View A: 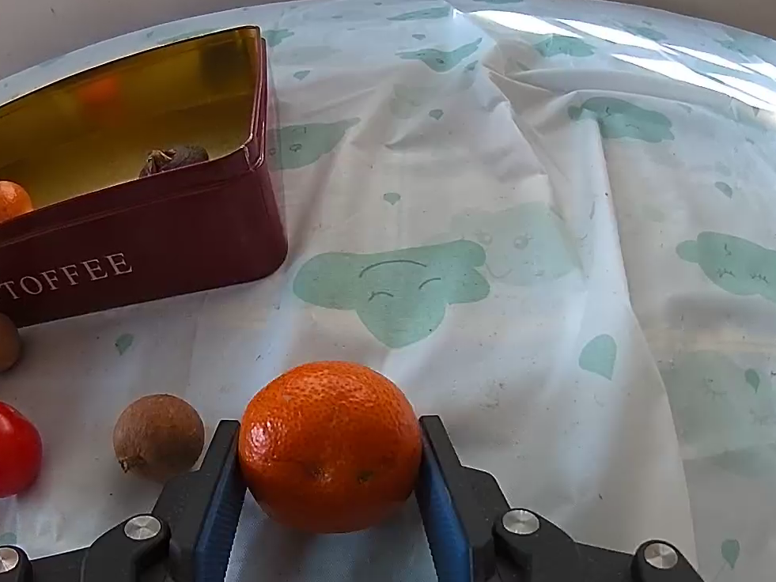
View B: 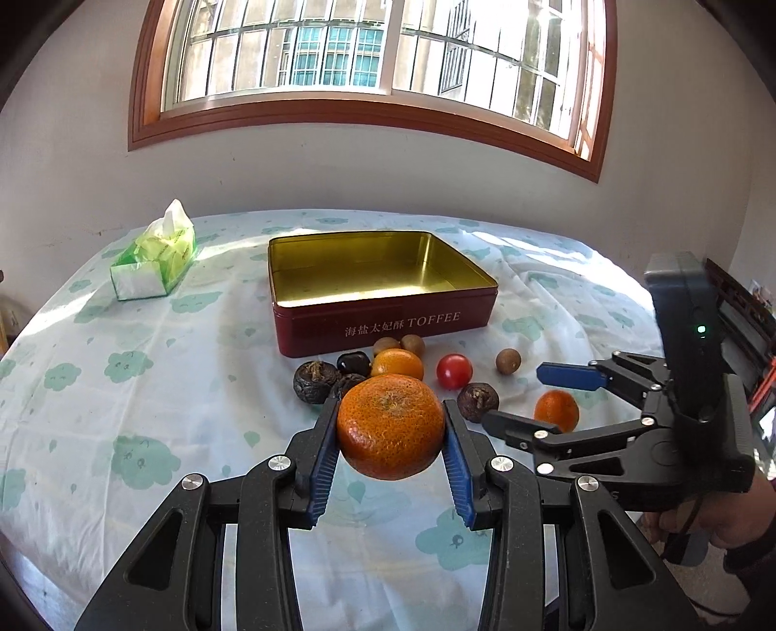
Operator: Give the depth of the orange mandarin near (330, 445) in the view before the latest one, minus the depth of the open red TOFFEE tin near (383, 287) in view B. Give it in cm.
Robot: -28.3 cm
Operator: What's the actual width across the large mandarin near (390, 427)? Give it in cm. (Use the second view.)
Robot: Approximately 3.8 cm
